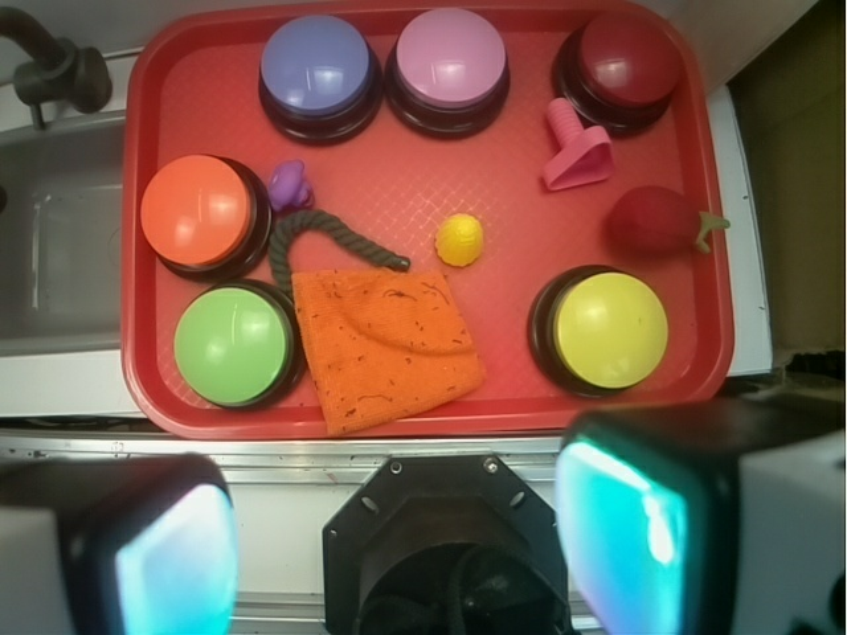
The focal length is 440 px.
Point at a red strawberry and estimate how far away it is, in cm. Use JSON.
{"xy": [655, 222], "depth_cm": 26.5}
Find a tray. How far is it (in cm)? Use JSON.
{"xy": [158, 398], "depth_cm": 28.5}
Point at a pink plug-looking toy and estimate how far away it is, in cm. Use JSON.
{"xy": [577, 152], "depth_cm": 27.4}
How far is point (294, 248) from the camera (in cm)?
29.5
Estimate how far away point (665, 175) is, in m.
0.31
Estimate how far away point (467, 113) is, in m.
0.29
